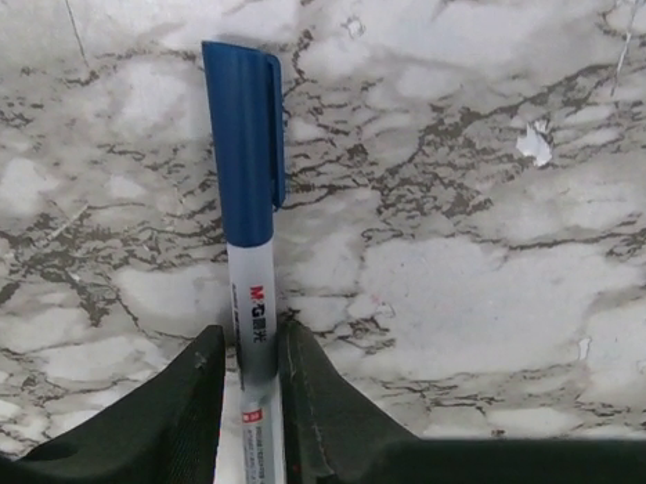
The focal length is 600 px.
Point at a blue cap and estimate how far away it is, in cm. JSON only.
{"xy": [241, 71], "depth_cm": 11.1}
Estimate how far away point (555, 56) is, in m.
0.118
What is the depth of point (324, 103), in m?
0.124
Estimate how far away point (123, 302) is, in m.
0.148
